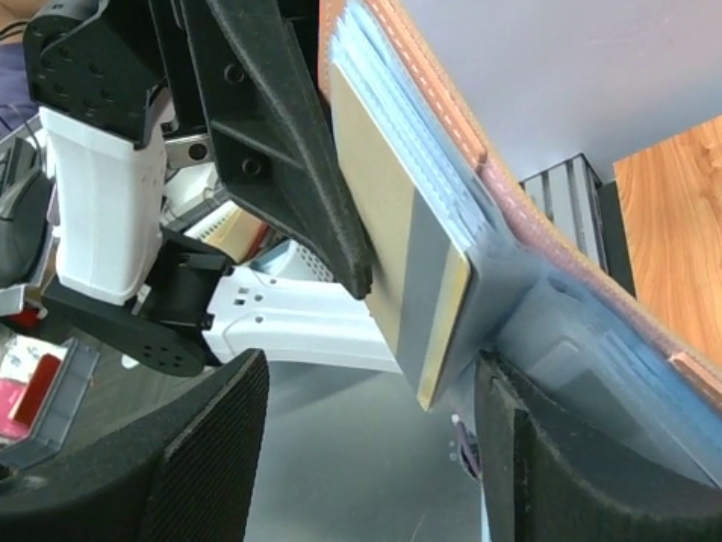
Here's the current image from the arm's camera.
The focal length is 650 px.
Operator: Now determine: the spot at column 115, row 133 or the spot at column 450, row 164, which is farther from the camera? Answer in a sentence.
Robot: I think the spot at column 115, row 133.
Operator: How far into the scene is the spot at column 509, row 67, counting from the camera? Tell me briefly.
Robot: 63.8 centimeters.
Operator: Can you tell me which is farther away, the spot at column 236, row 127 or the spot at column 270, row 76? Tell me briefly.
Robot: The spot at column 236, row 127.
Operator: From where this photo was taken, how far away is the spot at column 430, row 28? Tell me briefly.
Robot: Approximately 62.0 centimeters.
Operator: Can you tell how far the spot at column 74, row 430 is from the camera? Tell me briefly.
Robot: Looks like 323.4 centimeters.
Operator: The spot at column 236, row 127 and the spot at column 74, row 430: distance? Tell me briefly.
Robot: roughly 342.5 centimeters
